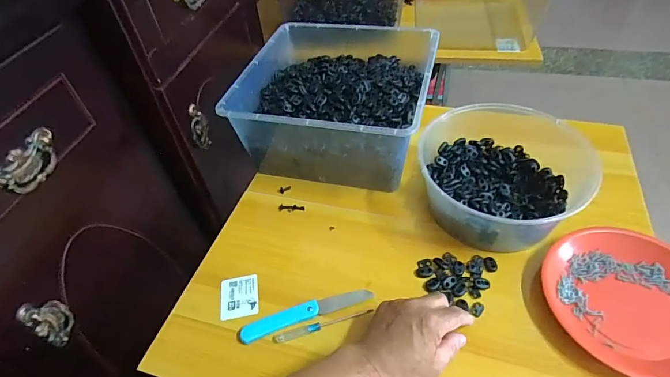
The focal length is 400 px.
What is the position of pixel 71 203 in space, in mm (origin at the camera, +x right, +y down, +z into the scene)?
(-340, 19, 511)

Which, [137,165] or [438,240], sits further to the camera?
[137,165]

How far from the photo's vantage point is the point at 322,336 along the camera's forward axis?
18.87 inches

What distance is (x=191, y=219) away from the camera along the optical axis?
76.8 centimetres

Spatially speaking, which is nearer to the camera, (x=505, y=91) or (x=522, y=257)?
(x=522, y=257)

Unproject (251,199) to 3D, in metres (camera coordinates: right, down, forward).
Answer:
(-0.137, 0.017, 0.647)

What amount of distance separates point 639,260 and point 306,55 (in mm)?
652

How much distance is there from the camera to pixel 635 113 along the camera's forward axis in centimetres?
157.0

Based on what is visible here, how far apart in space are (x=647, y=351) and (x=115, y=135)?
725mm

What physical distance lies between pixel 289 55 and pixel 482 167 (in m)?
0.434

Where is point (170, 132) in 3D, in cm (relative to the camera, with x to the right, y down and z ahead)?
(-26.8, -9.2, 64.5)

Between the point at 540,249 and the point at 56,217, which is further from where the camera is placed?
the point at 540,249

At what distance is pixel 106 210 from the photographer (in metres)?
0.596

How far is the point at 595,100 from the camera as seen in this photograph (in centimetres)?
163.2

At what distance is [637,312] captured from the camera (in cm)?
47.3

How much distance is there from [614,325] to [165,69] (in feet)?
2.240

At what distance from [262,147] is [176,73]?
0.570 ft

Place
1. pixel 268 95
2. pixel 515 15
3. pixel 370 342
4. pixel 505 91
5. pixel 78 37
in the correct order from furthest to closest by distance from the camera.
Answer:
pixel 505 91 > pixel 515 15 > pixel 268 95 > pixel 78 37 > pixel 370 342

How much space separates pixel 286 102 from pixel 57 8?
1.061 feet

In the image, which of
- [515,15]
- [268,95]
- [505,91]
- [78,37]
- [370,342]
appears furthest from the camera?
[505,91]

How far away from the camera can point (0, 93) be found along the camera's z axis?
0.403 m

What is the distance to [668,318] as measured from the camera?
46.4 cm

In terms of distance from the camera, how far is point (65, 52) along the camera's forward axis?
0.458 m
